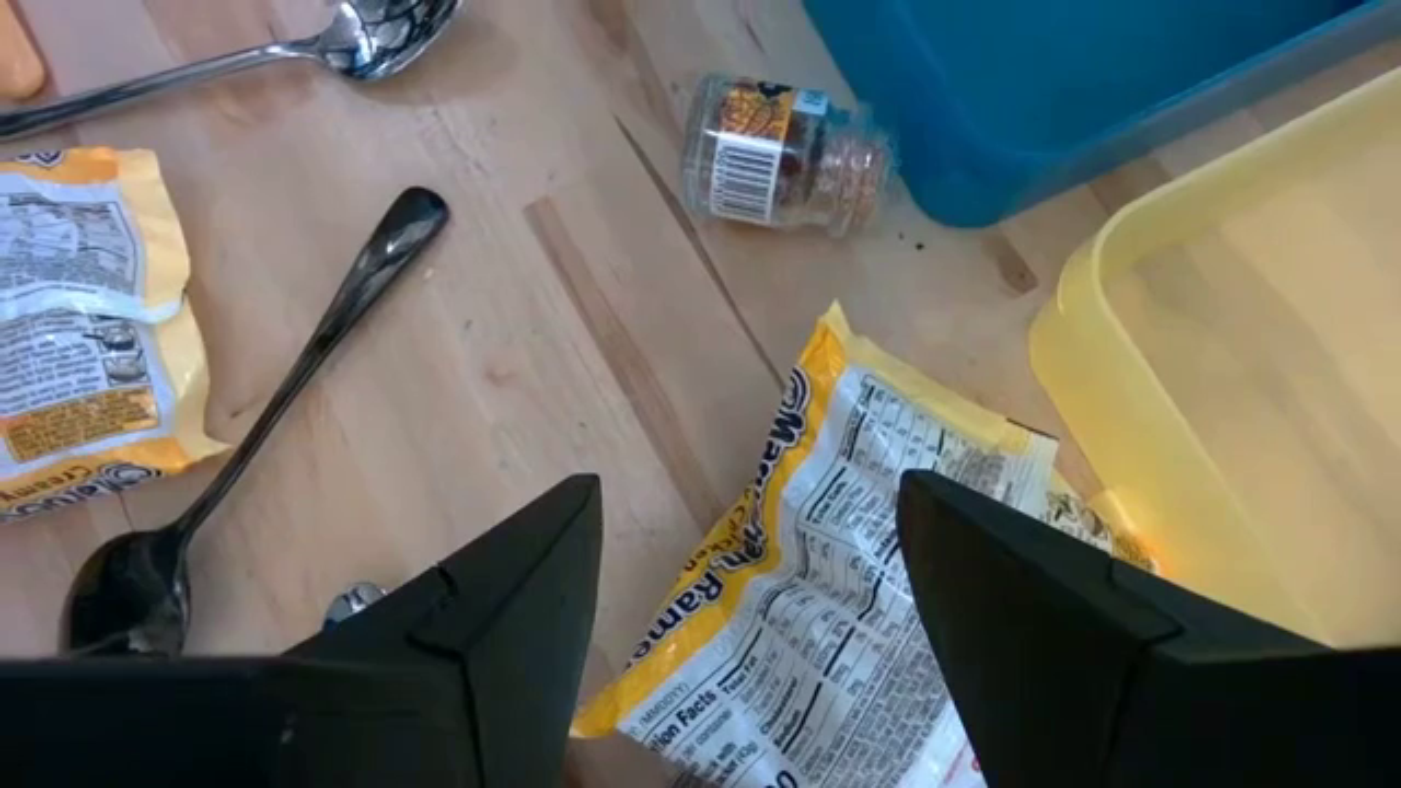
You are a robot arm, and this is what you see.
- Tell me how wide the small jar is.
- 3.7 cm.
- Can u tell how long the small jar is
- 5.8 cm.
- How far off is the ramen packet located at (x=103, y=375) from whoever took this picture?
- 21.2 cm.
